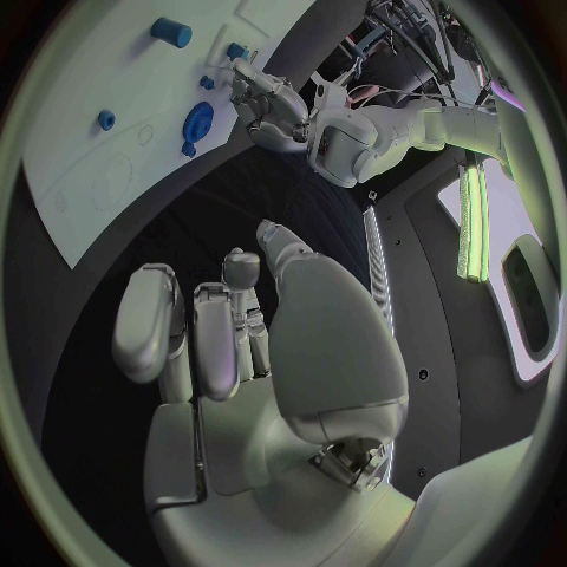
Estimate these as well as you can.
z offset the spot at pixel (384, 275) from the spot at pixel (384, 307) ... 23cm
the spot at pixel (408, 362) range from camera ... 100cm
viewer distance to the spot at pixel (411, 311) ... 119cm
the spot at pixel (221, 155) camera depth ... 40cm
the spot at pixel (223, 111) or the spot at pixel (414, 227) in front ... the spot at pixel (223, 111)
